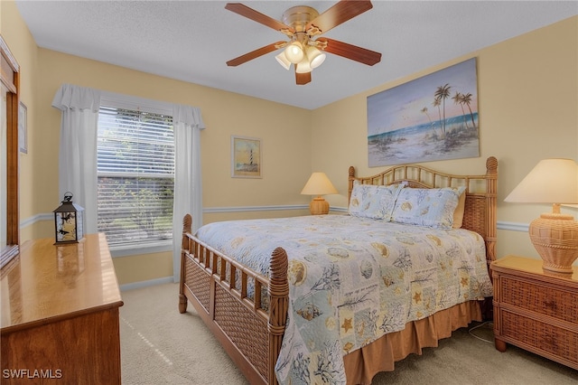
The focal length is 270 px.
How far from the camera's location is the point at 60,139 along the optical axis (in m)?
2.81

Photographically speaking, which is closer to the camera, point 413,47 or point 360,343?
point 360,343

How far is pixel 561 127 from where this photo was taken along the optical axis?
2.22 m

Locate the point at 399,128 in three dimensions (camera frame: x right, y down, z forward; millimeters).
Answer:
(1376, -792, 3383)

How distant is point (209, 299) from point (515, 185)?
2.85 metres

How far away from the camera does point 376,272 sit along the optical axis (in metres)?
1.65

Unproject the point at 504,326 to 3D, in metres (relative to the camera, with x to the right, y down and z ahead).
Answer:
(1.59, 0.99, 2.01)

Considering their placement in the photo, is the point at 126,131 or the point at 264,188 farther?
the point at 264,188

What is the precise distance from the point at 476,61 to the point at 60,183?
4.39 meters

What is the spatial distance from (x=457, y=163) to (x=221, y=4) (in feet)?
8.82

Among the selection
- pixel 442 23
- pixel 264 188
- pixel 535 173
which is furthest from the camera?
pixel 264 188

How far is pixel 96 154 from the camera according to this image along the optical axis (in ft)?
9.78

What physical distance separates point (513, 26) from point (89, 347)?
3485 mm

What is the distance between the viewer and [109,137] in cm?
313

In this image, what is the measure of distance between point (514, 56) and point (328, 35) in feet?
5.61

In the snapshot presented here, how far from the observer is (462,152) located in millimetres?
2826

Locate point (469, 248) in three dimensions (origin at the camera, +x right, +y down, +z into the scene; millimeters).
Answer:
(1510, 473, 2279)

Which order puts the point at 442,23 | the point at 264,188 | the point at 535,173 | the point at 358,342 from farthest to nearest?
the point at 264,188
the point at 442,23
the point at 535,173
the point at 358,342

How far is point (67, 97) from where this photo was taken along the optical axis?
2807mm

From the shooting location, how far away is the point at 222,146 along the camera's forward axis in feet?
12.8

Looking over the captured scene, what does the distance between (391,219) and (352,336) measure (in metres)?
1.66

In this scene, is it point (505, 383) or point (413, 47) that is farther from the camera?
point (413, 47)

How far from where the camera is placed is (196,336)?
224 cm
